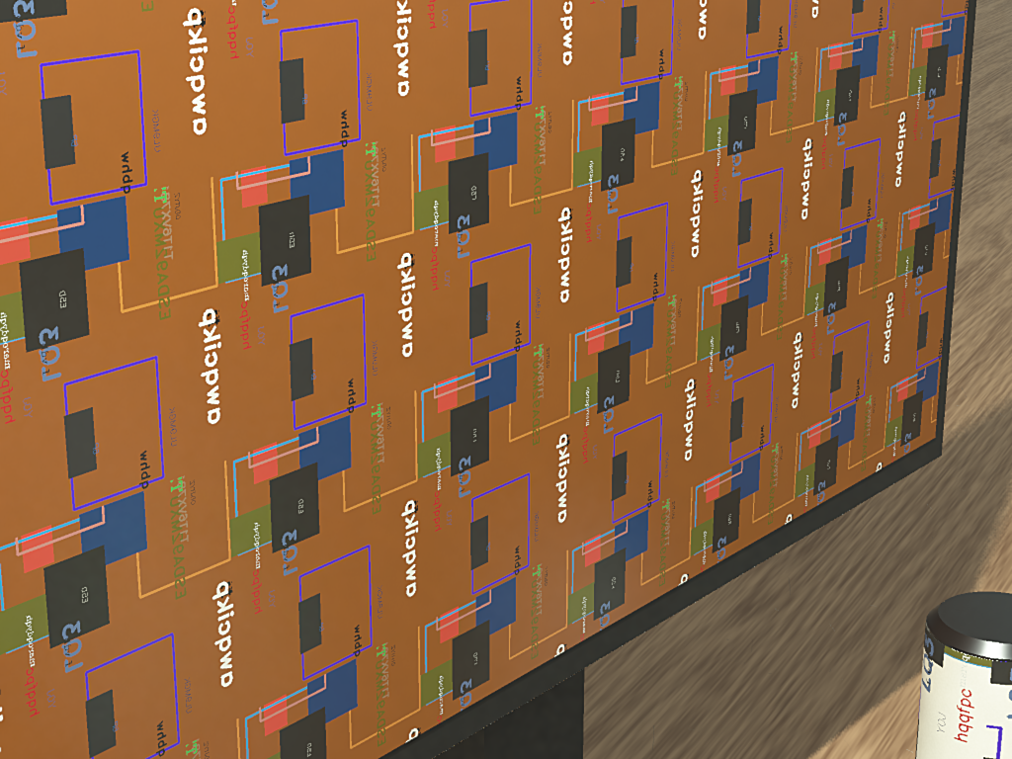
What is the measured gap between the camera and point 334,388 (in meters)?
0.507

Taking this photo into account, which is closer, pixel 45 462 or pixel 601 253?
pixel 45 462

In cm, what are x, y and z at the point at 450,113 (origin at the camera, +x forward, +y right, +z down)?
(52.2, -1.6, -7.4)

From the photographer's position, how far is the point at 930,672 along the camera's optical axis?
68.2 cm

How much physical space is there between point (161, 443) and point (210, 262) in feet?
0.151

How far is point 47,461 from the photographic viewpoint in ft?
1.423

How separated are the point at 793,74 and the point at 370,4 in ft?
0.735

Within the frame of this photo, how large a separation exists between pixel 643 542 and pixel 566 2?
194mm

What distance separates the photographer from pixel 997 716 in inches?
26.19

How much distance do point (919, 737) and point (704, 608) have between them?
12.35 inches

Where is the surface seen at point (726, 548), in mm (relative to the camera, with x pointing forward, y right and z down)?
(694, 82, 63)

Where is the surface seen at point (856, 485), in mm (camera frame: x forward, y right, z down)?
(771, 144, 44)

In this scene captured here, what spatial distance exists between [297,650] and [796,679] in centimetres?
46.3

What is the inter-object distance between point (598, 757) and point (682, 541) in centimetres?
21.9

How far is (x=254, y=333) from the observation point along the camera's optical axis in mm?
478

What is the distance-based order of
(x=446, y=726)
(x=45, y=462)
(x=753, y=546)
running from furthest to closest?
(x=753, y=546) → (x=446, y=726) → (x=45, y=462)

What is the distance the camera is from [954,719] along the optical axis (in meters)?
0.674

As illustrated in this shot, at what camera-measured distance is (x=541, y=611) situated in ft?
1.987

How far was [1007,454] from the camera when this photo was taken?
1.235 m

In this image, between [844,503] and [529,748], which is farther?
[844,503]

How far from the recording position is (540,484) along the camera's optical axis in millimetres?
591

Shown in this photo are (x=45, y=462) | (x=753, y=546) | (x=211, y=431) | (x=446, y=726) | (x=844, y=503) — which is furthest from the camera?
(x=844, y=503)
